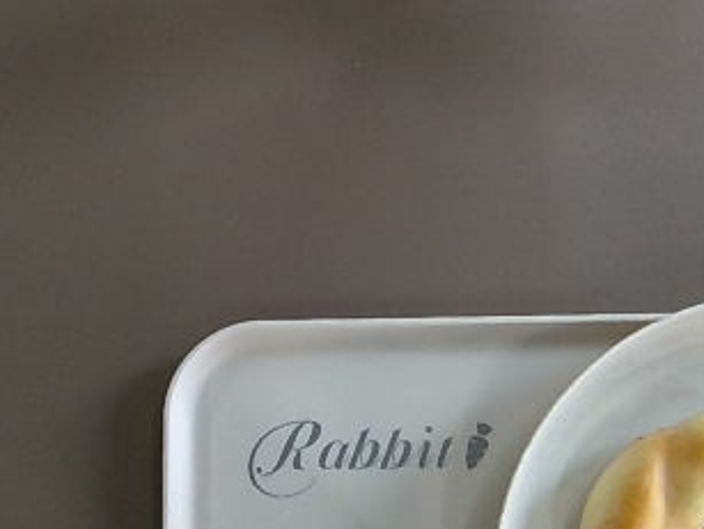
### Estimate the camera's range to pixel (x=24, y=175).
roughly 408 mm

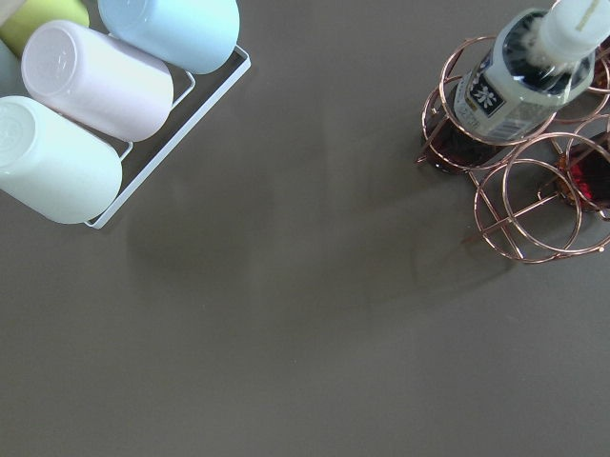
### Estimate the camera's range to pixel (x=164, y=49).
roughly 325 mm

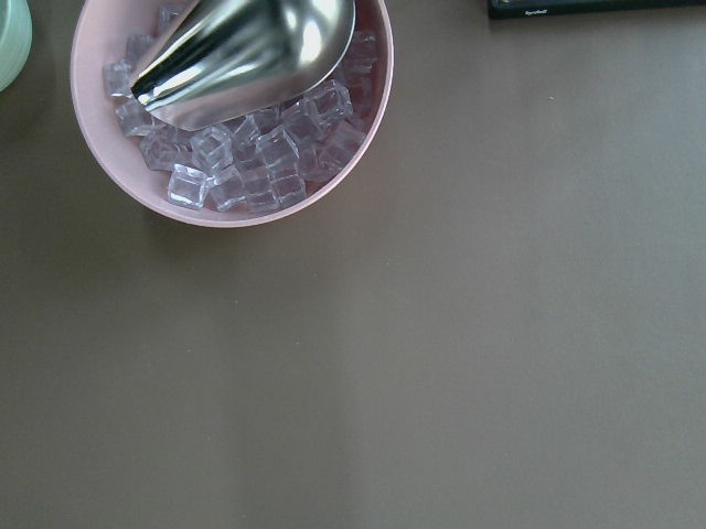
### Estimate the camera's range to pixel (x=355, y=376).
roughly 401 mm

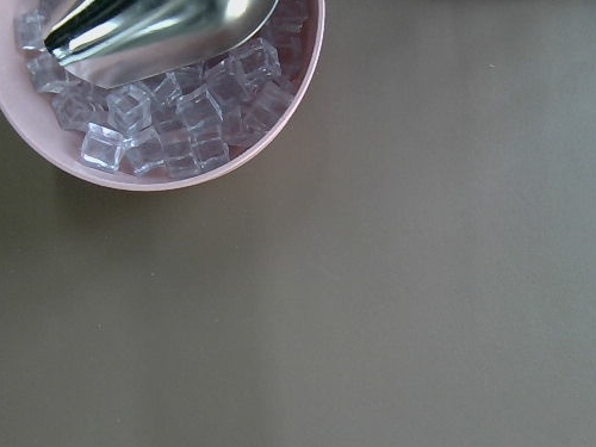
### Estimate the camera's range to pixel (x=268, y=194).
roughly 412 mm

